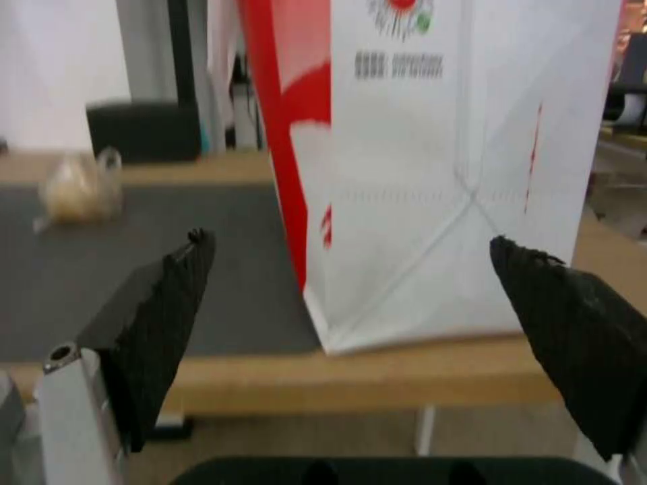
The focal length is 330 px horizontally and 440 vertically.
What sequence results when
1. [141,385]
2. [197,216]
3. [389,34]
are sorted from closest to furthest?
1. [141,385]
2. [389,34]
3. [197,216]

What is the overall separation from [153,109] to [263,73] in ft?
1.92

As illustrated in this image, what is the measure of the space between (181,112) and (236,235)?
38.7 centimetres

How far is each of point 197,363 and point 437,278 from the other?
0.20 meters

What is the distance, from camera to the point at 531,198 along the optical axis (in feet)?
0.81

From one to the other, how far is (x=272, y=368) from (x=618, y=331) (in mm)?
220

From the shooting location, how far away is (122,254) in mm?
413

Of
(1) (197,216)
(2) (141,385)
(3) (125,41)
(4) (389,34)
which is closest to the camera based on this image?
(2) (141,385)

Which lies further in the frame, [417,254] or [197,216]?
[197,216]

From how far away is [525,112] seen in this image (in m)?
0.23

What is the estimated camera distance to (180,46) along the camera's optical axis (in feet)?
2.98

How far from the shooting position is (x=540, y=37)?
21.5cm

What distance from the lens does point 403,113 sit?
221mm

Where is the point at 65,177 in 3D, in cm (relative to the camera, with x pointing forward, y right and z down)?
(46.2, -36.7, -6.8)

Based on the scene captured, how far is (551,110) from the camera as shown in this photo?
0.754 feet

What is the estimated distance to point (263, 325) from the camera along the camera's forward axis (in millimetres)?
297

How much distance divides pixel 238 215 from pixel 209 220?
0.04 m

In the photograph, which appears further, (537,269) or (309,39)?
(309,39)

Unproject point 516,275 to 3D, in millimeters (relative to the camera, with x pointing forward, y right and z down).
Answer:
(108, 64, 8)

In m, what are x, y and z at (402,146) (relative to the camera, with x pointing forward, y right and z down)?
(0.227, 0.054, -0.049)

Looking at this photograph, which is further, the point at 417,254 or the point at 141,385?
the point at 417,254

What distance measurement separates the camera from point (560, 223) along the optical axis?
0.837 ft

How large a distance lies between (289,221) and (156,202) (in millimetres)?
393
